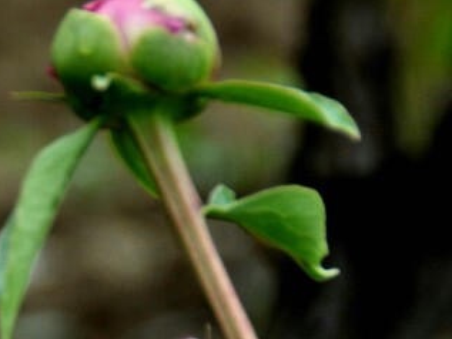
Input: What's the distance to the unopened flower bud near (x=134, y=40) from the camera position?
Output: around 76.0 cm
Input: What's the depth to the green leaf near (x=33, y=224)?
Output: around 77.8 cm
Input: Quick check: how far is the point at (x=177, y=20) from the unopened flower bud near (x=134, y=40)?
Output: around 1.4 cm
